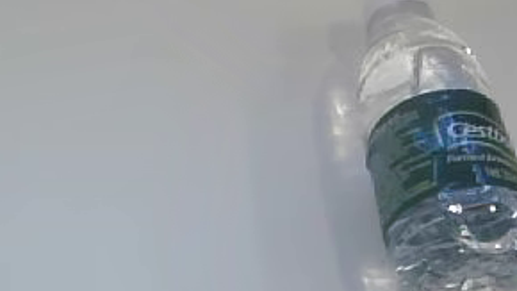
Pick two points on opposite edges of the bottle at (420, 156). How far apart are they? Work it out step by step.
Real span ≈ 5.7 cm
Endpoints: (370, 171), (505, 132)
Apparent span = √((505 - 370)² + (171 - 132)²) = 141 px
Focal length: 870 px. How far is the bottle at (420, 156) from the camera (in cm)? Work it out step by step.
Depth = focal length × real span / apparent span = 870 × 5.7 / 141 = 35.2 cm
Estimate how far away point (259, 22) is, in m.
0.499
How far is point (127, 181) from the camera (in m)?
0.435
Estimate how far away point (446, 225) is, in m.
0.341
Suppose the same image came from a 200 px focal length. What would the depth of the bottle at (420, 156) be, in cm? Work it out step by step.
Depth = focal length × real span / apparent span = 200 × 5.7 / 141 = 8.1 cm
